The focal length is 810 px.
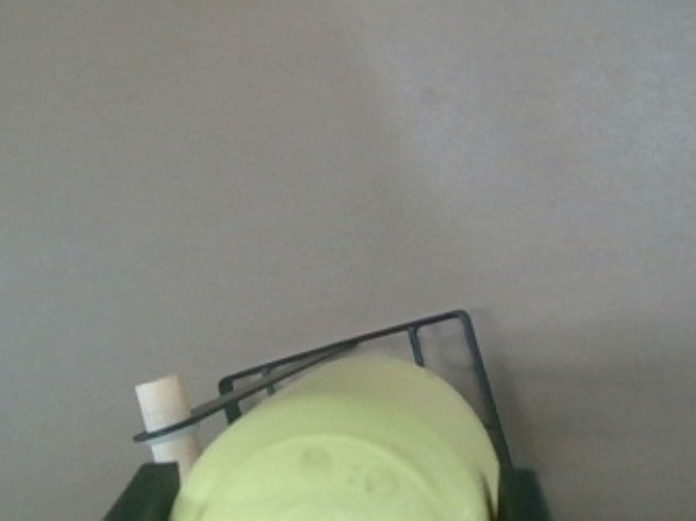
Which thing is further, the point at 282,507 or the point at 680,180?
the point at 680,180

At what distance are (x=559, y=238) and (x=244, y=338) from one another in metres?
0.167

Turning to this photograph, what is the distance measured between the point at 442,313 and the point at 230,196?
0.126 meters

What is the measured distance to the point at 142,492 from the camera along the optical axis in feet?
0.482

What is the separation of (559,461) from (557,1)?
0.215 m

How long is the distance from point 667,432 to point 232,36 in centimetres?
28.8

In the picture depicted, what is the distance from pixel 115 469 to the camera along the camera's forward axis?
1.467 feet

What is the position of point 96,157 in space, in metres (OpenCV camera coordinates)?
(-0.136, -0.057, 0.445)

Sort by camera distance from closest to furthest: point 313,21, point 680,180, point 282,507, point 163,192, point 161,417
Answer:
point 282,507, point 161,417, point 680,180, point 313,21, point 163,192

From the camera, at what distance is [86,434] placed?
1.483ft

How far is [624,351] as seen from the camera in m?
0.365

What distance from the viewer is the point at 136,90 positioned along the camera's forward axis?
43.6 centimetres

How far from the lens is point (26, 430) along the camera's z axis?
1.522 ft

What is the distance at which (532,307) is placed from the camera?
377 mm

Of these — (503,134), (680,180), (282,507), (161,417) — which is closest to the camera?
(282,507)

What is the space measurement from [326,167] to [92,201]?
0.135m

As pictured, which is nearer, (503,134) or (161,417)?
(161,417)

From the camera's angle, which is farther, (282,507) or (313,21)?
(313,21)

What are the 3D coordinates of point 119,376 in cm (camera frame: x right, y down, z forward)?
(-12.2, 6.1, 44.5)

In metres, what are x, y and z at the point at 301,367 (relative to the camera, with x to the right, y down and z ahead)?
(-0.023, 0.053, 0.409)

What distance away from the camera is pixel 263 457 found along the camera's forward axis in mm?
139

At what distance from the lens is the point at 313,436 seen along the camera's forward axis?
13.8 cm

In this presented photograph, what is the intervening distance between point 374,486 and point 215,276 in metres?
0.302
